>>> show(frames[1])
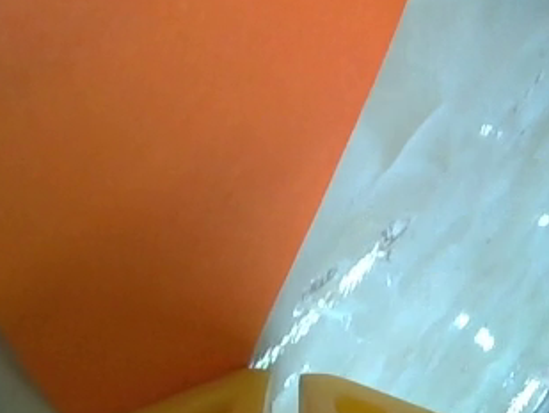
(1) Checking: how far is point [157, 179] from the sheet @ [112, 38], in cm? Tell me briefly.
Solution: I'd say 1.5 cm.
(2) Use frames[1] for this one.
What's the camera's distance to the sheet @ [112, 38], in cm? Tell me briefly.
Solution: 5.8 cm.
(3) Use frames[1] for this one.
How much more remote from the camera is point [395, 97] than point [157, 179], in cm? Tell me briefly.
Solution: Depth difference is 2.4 cm.
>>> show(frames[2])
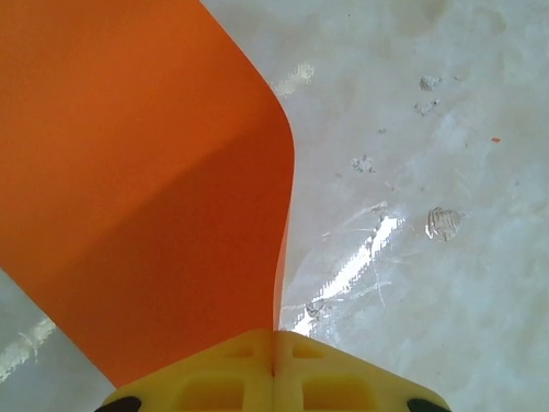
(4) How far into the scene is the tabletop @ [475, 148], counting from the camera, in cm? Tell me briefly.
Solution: Its depth is about 17.9 cm.
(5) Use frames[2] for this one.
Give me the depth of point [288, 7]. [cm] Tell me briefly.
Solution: 15.7 cm or so.
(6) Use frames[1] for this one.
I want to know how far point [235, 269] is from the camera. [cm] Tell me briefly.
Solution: Close to 8.2 cm.
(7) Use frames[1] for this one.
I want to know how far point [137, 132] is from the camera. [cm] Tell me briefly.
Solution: 6.4 cm, roughly.
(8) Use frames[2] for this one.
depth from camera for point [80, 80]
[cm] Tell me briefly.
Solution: Estimated at 13.4 cm.
